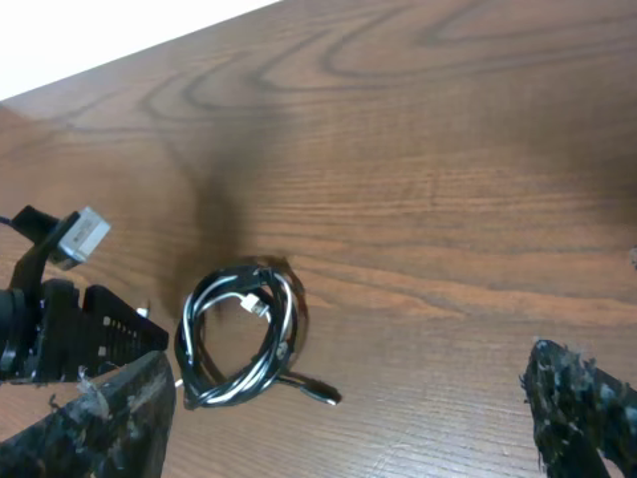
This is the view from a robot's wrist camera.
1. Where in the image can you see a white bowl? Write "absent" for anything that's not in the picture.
absent
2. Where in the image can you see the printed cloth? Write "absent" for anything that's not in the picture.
absent
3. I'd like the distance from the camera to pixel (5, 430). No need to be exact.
About 21 inches
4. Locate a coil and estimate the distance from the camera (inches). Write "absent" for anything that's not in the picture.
(243, 333), 15 inches
